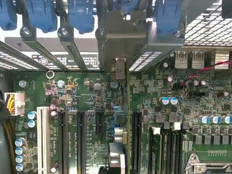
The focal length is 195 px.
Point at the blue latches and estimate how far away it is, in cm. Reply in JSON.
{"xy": [42, 12], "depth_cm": 8.9}
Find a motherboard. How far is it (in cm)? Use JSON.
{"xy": [84, 93], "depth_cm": 21.5}
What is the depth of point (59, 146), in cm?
21.8
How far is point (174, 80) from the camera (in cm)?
21.5
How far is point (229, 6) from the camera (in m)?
0.082
